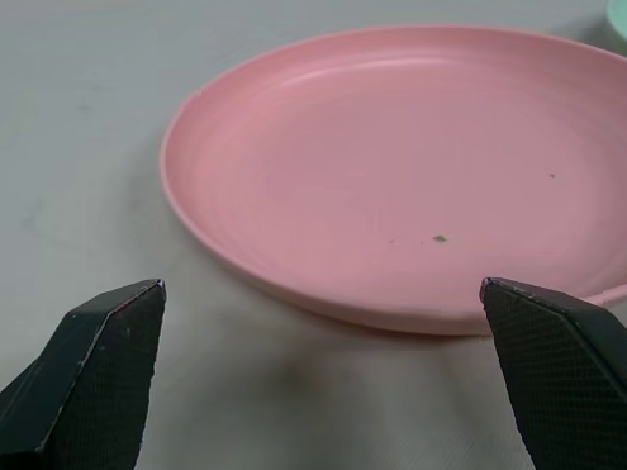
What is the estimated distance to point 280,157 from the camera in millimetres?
212

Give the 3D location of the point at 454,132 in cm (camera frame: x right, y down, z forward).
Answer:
(6.0, -4.4, 22.1)

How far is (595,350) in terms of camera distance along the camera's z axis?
0.072 m

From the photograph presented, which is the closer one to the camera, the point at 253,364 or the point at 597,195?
the point at 253,364

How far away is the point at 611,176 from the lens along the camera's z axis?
18.9 centimetres

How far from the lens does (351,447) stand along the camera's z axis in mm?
121

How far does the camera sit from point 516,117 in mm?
225

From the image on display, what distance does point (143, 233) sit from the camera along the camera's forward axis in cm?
18.6

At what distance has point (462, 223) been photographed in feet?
0.581

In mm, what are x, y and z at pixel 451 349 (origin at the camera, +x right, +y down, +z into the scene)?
(39, 32, 143)

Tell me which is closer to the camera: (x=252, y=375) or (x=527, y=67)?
(x=252, y=375)

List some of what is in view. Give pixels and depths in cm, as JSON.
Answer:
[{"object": "pink plate", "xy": [431, 162], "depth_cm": 20.6}]

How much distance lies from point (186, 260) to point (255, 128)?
0.265ft

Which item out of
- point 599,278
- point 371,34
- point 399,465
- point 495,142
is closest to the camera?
point 399,465

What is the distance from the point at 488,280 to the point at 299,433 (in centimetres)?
5.9

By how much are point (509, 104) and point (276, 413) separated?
0.584ft

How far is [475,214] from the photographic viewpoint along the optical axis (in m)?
0.181

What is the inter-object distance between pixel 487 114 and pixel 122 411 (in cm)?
20.3
